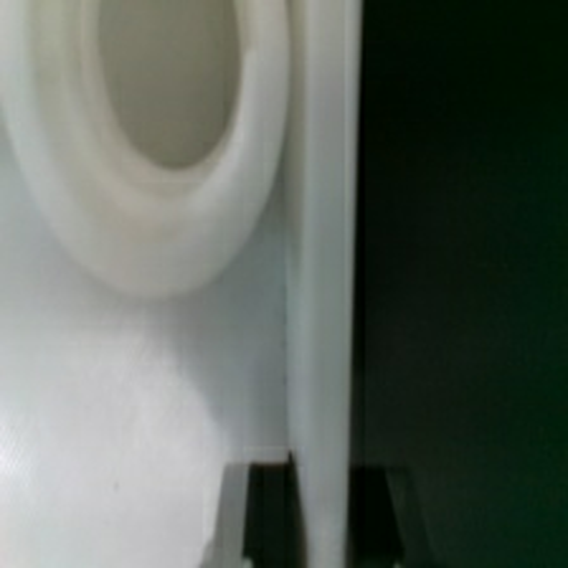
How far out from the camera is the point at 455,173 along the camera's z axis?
0.379ft
